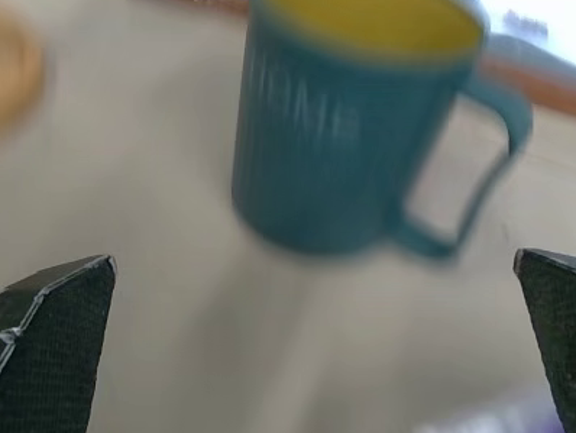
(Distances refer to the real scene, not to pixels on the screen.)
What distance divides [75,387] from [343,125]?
11.4 centimetres

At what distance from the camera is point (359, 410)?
0.170m

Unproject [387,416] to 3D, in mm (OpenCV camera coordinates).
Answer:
(29, 58, 169)

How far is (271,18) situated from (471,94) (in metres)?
0.069

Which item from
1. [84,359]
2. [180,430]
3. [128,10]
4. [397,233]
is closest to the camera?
[84,359]

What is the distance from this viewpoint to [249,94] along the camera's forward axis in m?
0.186

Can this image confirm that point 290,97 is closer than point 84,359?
No

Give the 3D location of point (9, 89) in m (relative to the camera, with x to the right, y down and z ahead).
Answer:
(-0.117, -0.054, 0.232)

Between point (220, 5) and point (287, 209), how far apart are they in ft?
0.582

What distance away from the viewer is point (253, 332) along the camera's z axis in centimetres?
18.3

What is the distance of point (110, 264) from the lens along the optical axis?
9.6cm

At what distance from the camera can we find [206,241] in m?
0.206

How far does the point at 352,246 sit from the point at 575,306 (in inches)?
4.91

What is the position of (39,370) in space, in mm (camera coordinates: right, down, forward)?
(-31, 19, 70)

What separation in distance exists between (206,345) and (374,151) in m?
0.079

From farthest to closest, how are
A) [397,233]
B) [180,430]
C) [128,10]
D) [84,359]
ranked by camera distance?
[128,10] > [397,233] > [180,430] > [84,359]

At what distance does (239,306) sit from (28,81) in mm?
139

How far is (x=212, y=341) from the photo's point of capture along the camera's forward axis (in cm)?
17.8

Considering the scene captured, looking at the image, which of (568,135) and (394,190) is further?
(568,135)

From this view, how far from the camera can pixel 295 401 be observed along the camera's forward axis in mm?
168

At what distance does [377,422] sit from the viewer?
16.7 cm

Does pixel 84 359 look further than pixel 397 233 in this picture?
No

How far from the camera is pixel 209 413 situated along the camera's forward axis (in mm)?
161
